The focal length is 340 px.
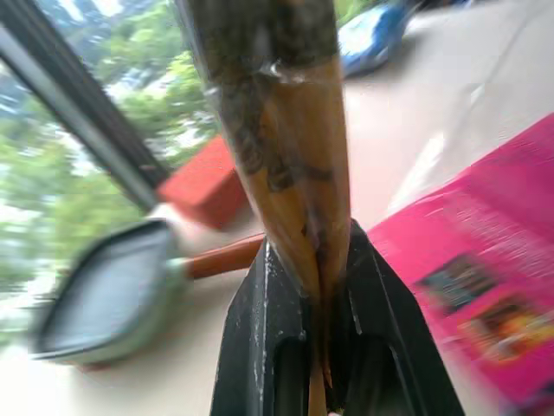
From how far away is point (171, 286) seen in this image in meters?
0.331

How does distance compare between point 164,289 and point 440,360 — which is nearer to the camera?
point 440,360

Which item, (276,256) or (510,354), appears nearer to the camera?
(276,256)

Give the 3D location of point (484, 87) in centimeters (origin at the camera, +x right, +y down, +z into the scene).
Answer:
(25.3, -14.8, 41.1)

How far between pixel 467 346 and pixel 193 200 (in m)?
0.322

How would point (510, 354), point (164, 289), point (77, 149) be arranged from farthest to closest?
point (77, 149) > point (164, 289) > point (510, 354)

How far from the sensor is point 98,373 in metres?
0.317

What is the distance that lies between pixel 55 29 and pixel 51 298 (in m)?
0.614

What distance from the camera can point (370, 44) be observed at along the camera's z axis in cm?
53.2

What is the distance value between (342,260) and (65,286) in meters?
0.458

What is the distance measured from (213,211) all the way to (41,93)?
1.987 feet

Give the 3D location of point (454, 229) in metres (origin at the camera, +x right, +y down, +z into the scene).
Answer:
(0.130, 0.015, 0.249)

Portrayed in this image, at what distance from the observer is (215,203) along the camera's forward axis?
41.6 centimetres

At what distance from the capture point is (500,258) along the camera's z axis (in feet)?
0.726

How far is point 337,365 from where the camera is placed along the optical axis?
67 millimetres

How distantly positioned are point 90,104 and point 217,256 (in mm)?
657

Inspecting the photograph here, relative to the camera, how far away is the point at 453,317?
203 mm

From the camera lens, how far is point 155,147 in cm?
89.1

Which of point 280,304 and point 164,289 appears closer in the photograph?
point 280,304

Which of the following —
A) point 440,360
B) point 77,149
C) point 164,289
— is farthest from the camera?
point 77,149

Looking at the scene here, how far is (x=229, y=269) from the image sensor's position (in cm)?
33.3

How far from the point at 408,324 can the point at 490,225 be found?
0.734ft

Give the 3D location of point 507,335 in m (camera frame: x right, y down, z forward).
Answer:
(0.127, 0.070, 0.186)
